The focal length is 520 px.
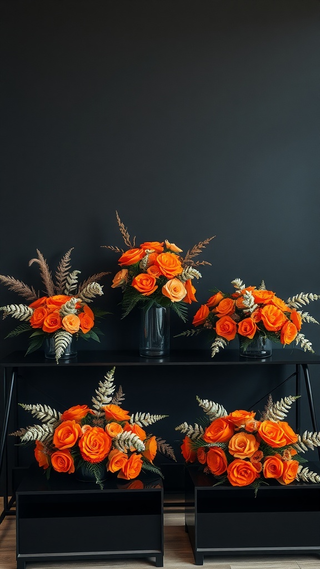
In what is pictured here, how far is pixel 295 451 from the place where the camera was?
191 cm

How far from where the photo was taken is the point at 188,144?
8.11ft

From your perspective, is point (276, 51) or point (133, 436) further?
point (276, 51)

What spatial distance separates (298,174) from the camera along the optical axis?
2.49 metres

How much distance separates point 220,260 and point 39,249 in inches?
34.0

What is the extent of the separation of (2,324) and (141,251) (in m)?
0.79

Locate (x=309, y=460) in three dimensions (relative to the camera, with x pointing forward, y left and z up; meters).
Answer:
(2.54, -0.73, -0.87)

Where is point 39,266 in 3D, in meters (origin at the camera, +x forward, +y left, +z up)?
(2.46, 0.57, 0.09)

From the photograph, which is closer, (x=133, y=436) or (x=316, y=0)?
(x=133, y=436)

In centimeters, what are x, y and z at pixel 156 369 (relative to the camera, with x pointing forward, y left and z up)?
(250, 2, -41)

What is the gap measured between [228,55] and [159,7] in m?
0.39

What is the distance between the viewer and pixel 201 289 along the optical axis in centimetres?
249

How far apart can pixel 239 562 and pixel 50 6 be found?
8.30ft

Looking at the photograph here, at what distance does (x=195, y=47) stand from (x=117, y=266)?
3.62ft

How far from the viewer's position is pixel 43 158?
2445 millimetres

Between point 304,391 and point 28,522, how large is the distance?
1.40 meters

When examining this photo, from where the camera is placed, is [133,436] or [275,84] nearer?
[133,436]

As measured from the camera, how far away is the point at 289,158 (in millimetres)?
2488

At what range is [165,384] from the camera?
8.20 feet

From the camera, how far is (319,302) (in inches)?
99.0

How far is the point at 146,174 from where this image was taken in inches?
97.0
